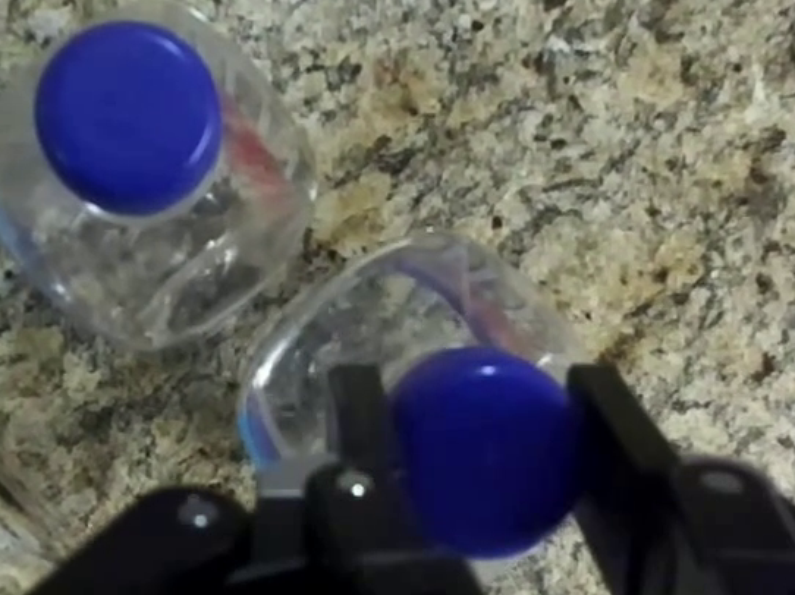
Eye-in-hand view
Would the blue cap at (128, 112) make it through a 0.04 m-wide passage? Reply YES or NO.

YES.

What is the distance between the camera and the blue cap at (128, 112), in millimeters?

169 mm.

